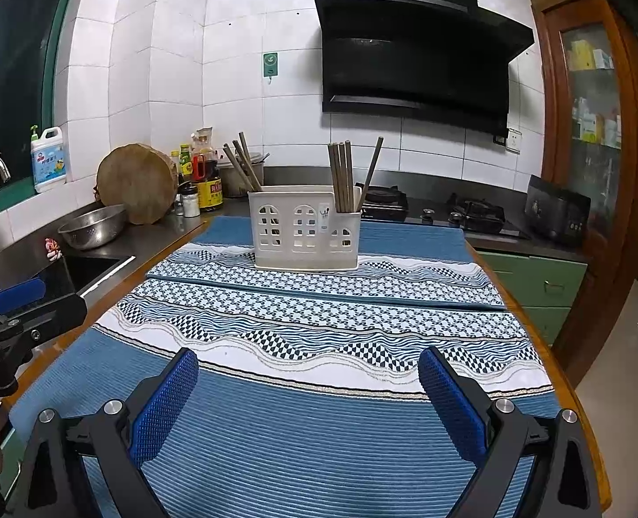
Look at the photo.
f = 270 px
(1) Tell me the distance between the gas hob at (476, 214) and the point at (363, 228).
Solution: 23.9 inches.
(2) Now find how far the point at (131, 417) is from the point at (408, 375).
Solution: 11.0 inches.
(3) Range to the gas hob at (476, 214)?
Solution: 37.7 inches.
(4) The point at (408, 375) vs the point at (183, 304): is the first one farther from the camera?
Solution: No.
